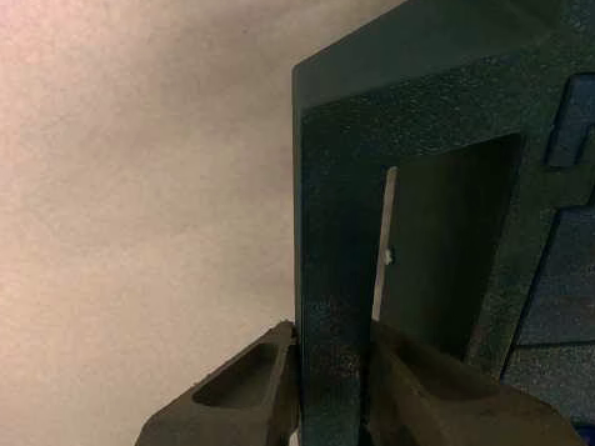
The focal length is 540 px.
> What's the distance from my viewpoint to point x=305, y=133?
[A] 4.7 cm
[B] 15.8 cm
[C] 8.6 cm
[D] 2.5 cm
C
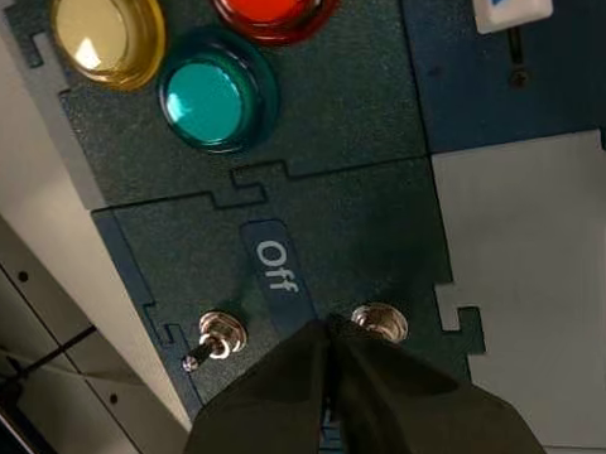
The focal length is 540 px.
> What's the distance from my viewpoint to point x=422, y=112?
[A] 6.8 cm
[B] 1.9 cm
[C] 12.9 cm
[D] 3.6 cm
C
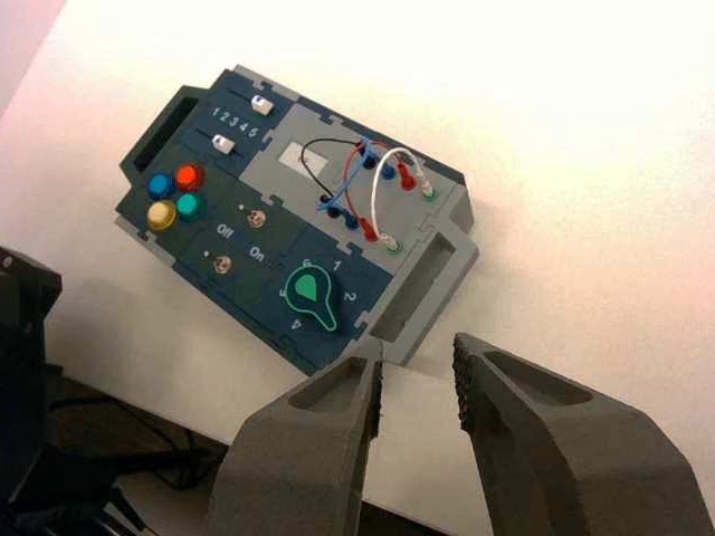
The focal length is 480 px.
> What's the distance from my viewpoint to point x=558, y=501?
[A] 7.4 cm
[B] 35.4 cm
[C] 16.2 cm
A
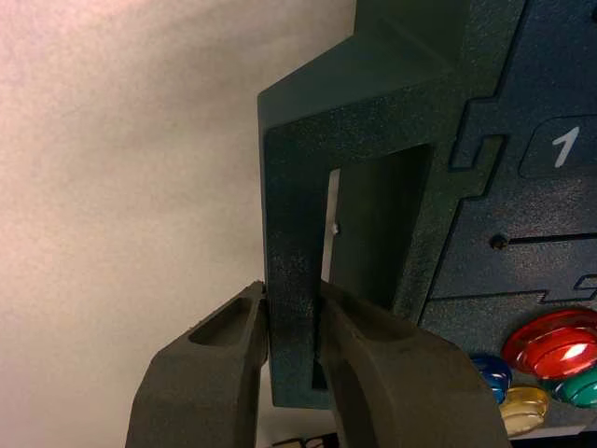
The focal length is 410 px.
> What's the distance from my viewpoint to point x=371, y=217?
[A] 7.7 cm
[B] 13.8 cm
B
